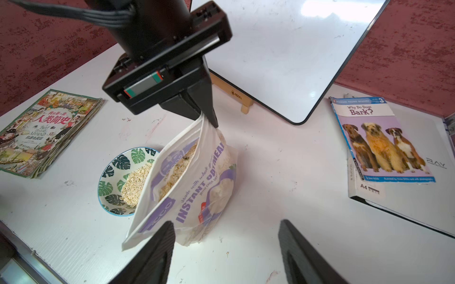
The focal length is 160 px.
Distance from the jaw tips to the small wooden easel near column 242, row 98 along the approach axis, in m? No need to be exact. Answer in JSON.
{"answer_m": 0.35}
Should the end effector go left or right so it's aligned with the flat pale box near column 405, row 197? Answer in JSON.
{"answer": "right"}
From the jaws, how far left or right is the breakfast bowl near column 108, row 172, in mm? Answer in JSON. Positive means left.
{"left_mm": 223}
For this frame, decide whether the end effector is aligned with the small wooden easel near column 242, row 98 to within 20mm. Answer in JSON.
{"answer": false}
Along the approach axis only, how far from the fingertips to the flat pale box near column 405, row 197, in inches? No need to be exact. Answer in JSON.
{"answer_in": 7}
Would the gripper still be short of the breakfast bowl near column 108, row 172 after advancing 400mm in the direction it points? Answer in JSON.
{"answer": false}
